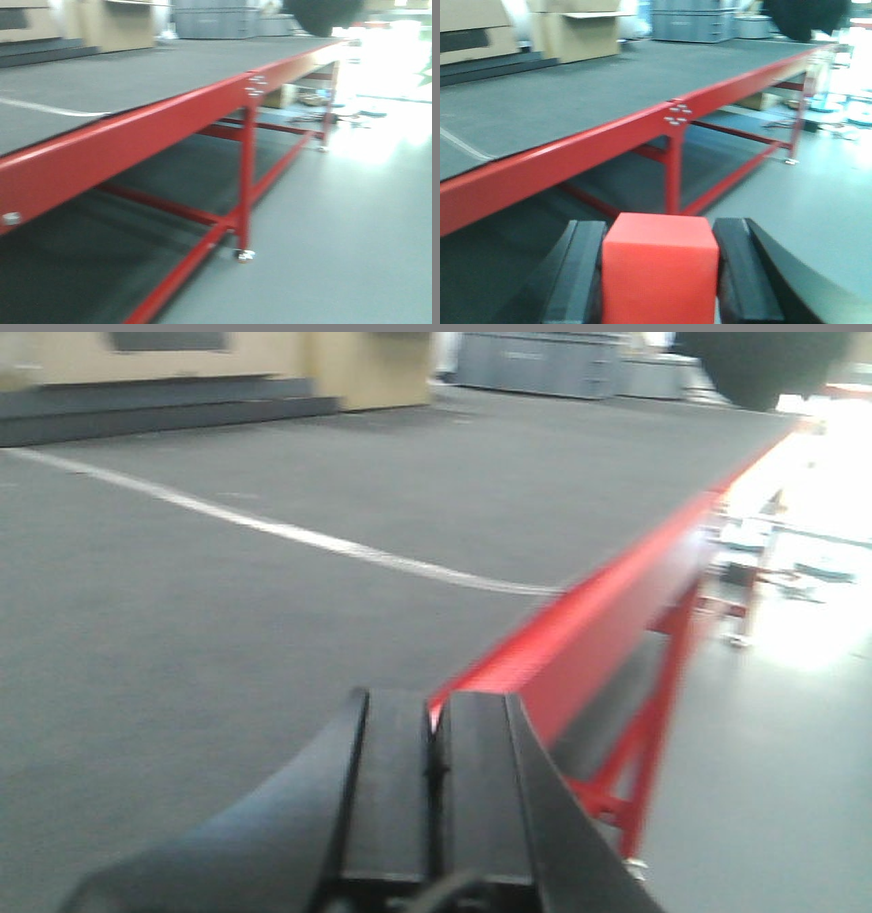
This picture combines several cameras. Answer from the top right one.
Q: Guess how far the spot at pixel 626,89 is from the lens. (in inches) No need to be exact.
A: 49 inches
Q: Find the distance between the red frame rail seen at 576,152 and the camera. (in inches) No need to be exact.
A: 33 inches
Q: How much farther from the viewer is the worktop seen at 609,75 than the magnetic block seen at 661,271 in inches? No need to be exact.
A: 53 inches
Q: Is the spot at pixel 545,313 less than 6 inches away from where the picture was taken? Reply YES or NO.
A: YES
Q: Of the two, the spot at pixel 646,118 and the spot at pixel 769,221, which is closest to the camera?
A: the spot at pixel 646,118
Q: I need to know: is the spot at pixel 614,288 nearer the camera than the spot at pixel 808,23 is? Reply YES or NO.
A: YES
